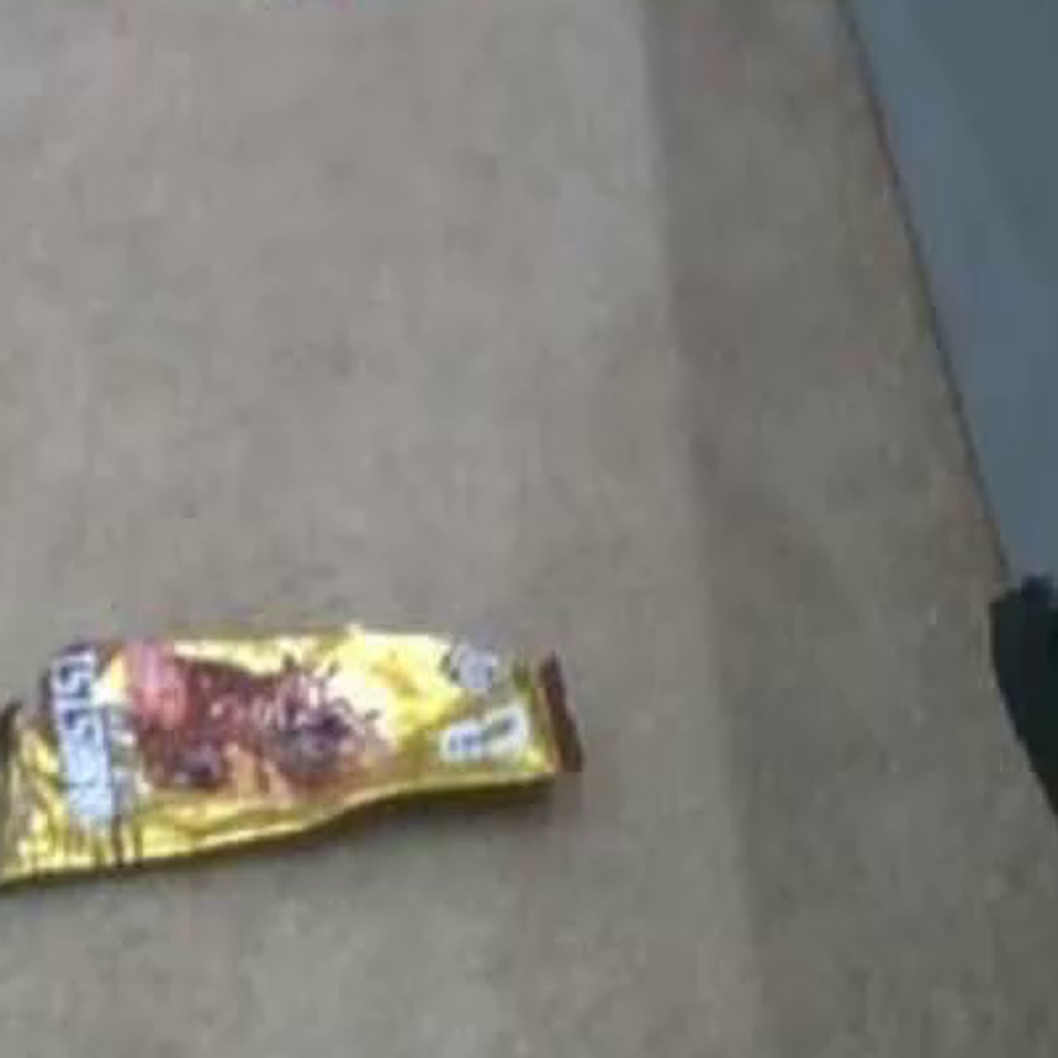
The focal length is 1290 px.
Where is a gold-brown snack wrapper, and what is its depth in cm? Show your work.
Location: (157, 747)
Edge pixels: (2, 772), (561, 683)
Size in the image = sqrt((561 - 2)^2 + (772 - 683)^2) = 566 px
Actual size: about 19.6 cm
Distance from the camera = focal length * actual size / size in the image = 1290 * 19.6 / 566 = 44.7 cm
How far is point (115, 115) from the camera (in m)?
0.732
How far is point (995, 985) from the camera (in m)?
0.404
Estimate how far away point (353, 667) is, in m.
0.466
